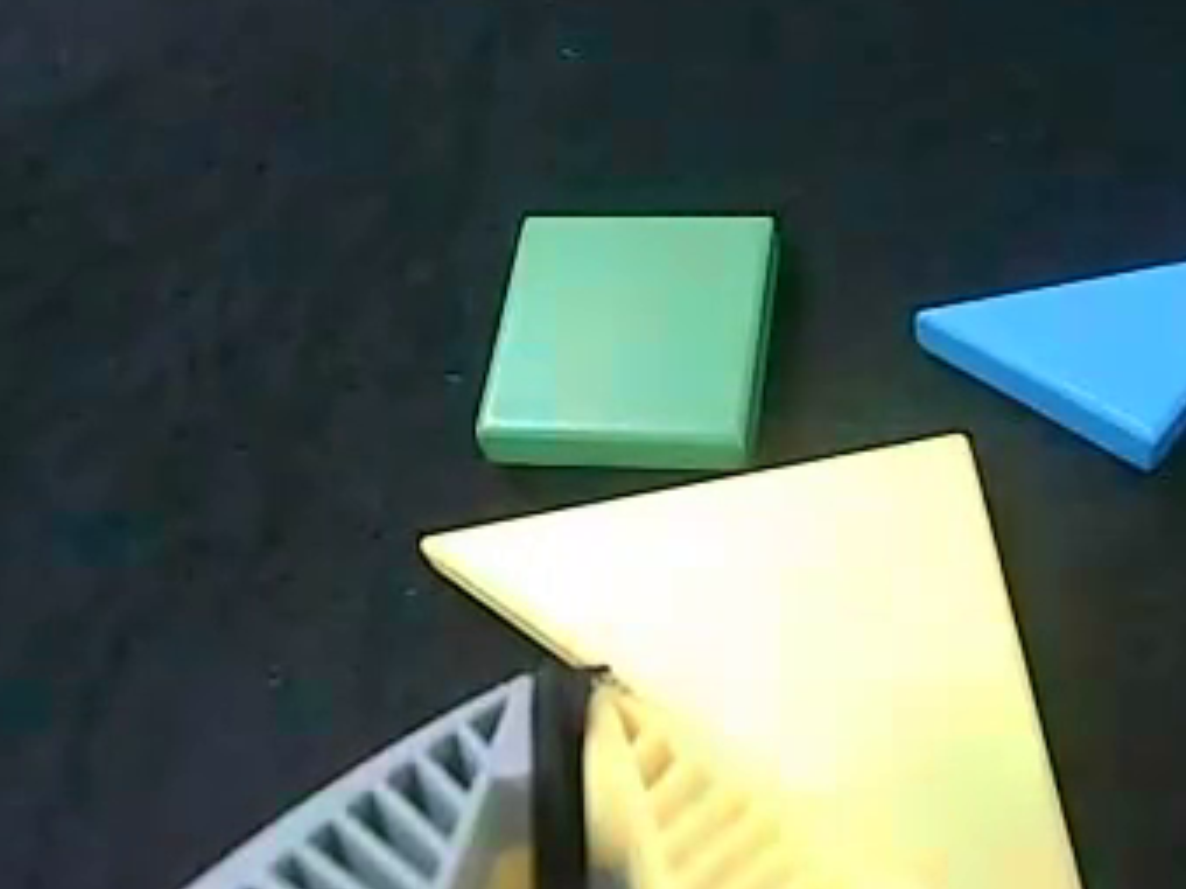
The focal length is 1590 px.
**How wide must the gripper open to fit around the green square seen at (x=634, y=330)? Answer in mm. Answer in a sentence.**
The green square seen at (x=634, y=330) has a width of 34mm.

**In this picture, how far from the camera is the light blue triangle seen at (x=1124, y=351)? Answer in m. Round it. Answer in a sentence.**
The camera sees the light blue triangle seen at (x=1124, y=351) at a depth of 0.18m.

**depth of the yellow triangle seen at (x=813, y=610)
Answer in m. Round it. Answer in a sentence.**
Relative to the camera, the yellow triangle seen at (x=813, y=610) sits at a depth of 0.18m.

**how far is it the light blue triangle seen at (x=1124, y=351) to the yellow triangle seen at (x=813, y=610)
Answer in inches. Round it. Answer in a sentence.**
The distance of the light blue triangle seen at (x=1124, y=351) from the yellow triangle seen at (x=813, y=610) is about 2in.

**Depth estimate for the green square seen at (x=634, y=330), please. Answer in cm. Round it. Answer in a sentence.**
The green square seen at (x=634, y=330) sits 20cm from the camera.

